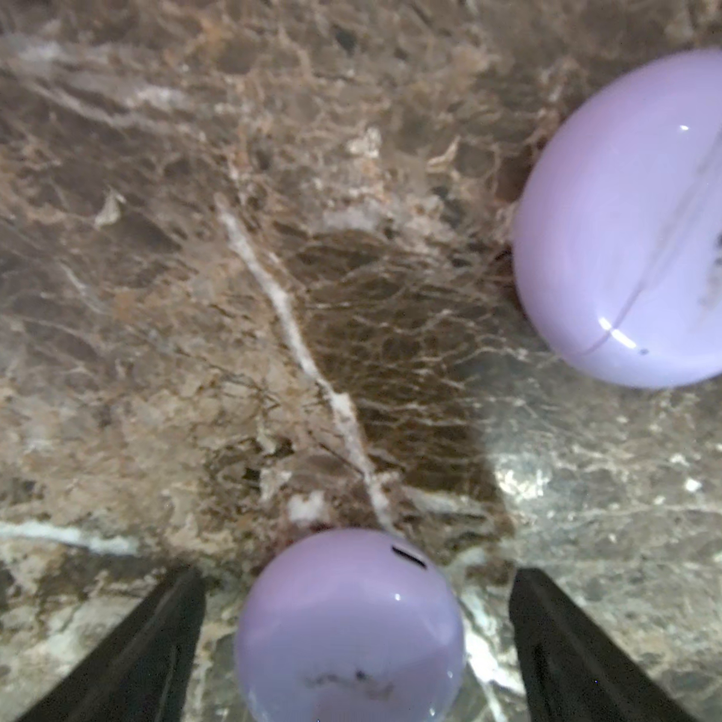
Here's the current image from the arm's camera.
Q: How far laterally do the gripper fingers have to travel to be aligned with the lilac case near (346, 630)? Report lengths in millimeters.
A: left by 2mm
Q: Depth to the lilac case near (346, 630), please. Report lengths in millimeters.
A: 77mm
